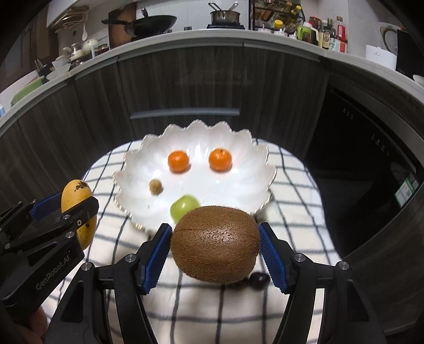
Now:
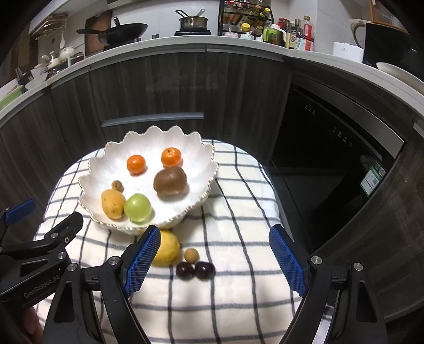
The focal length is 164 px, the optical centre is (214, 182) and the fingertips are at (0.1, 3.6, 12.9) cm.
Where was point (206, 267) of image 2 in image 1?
[263, 277]
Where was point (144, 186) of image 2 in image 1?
[187, 185]
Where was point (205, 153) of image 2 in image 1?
[258, 154]
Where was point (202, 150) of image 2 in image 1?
[254, 151]
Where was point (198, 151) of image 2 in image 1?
[248, 151]
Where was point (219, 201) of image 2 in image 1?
[271, 206]
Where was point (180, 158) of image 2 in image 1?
[230, 158]
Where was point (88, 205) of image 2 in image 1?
[126, 205]
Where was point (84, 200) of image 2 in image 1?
[121, 199]
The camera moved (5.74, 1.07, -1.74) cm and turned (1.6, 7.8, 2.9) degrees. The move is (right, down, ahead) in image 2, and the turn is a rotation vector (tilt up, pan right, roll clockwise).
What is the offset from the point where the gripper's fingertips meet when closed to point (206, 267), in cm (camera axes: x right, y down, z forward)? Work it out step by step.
Same point in image 1: (263, 277)
Lens distortion: too large to triangulate
Depth by eye ≈ 20.5 cm
Right of the camera ≈ -1.1 cm
Down from the camera ≈ 11.8 cm
Offset = (right, down, depth) − fingertips = (-1.1, 11.8, 20.5) − (0.1, 3.6, 12.9) = (-1.2, 8.2, 7.6) cm
Would the fingertips close on that exact spot? no
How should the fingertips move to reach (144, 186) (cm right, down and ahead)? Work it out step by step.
Same point in image 1: (187, 185)
Lens distortion: too large to triangulate
Depth by eye ≈ 32.7 cm
Right of the camera ≈ -15.0 cm
Down from the camera ≈ 0.8 cm
Offset = (right, down, depth) − fingertips = (-15.0, 0.8, 32.7) − (0.1, 3.6, 12.9) = (-15.1, -2.8, 19.8) cm
Would the fingertips close on that exact spot? no
